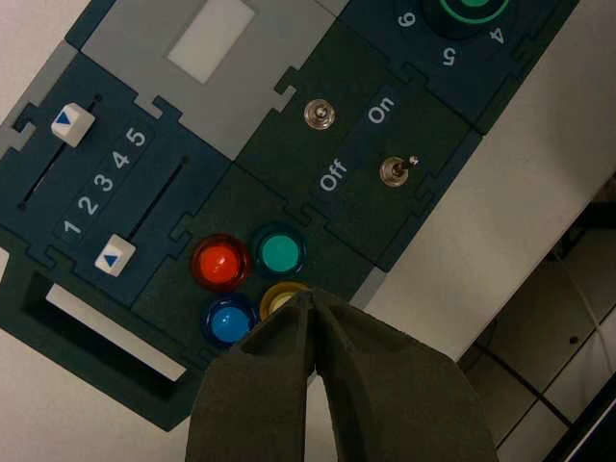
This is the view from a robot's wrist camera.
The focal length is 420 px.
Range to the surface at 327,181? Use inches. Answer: 9
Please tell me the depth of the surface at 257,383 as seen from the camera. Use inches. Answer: 3
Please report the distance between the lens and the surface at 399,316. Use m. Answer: 0.33
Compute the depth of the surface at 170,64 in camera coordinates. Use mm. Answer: 221
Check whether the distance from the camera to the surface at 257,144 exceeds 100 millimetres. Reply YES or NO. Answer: YES
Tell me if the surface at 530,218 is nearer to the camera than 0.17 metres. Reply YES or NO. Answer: NO
